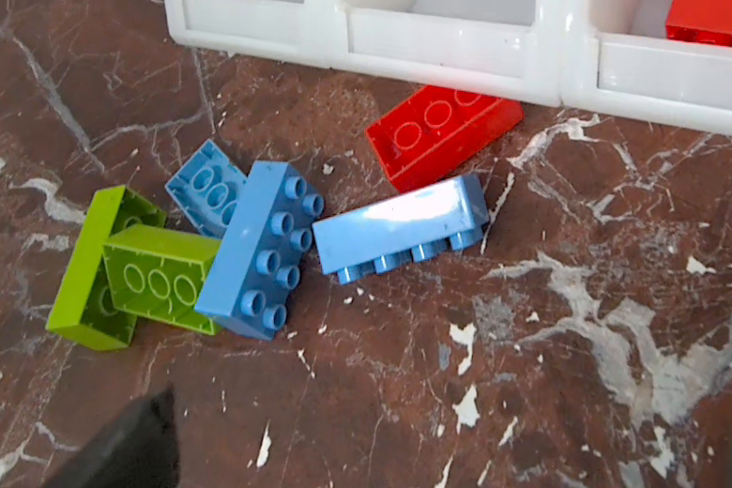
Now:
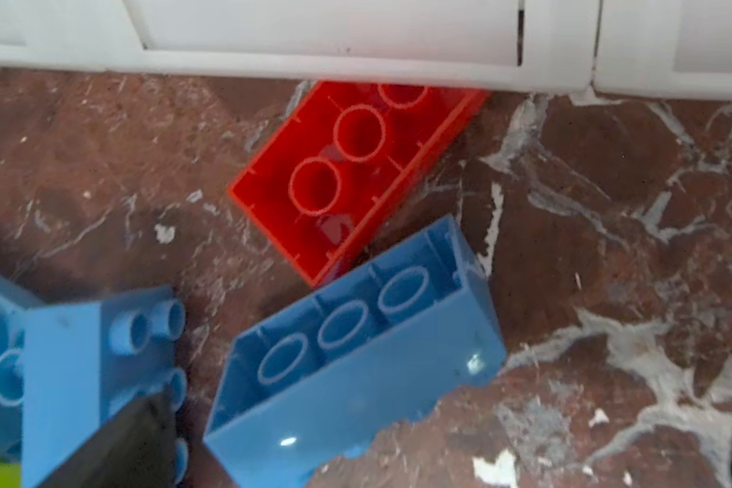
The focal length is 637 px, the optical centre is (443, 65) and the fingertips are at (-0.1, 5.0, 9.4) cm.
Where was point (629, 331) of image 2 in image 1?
[566, 270]
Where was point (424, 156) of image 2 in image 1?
[466, 128]
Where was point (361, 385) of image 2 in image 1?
[395, 219]
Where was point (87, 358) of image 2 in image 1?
[272, 191]
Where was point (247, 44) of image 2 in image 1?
[394, 54]
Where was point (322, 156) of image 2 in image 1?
[415, 122]
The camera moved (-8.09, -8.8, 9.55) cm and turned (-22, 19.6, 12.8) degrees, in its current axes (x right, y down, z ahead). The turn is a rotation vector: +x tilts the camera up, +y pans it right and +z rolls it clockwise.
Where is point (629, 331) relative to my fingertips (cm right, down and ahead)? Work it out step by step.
Same point in image 1: (566, 270)
Lens distortion: small
Corrected for the turn = (566, 270) rotated by (22, -19.6, -12.8) degrees = (358, 11)
Parallax in y = 11 − 331 = -320 px
Pixels from centre = 11 − 65 = -54 px
Depth = (focal length × move down − pixels from centre × move ahead) / parallax = (637 × (-8.8) − (-54) × 9.55) / (-320) = (-5605.6 − (-515.7)) / (-320) = -5089.9 / (-320) = 15.9 cm
Right of the camera ≈ 4.7 cm
Down from the camera ≈ 6.2 cm
Offset = (right, down, depth) − fingertips = (4.7, 6.2, 15.9) − (-0.1, 5.0, 9.4) = (4.8, 1.2, 6.5) cm
Between the fingers? no
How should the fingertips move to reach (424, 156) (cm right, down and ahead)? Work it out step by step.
Same point in image 1: (466, 128)
Lens distortion: small
Corrected for the turn = (466, 128) rotated by (22, -19.6, -12.8) degrees = (223, -106)
Parallax in y = -106 − 156 = -262 px
Pixels from centre = -106 − 65 = -171 px
Depth = (focal length × move down − pixels from centre × move ahead) / parallax = (637 × (-8.8) − (-171) × 9.55) / (-262) = (-5605.6 − (-1633.05)) / (-262) = -3972.55 / (-262) = 15.2 cm
Right of the camera ≈ -0.4 cm
Down from the camera ≈ 2.0 cm
Offset = (right, down, depth) − fingertips = (-0.4, 2.0, 15.2) − (-0.1, 5.0, 9.4) = (-0.3, -3.0, 5.8) cm
Between the fingers? no
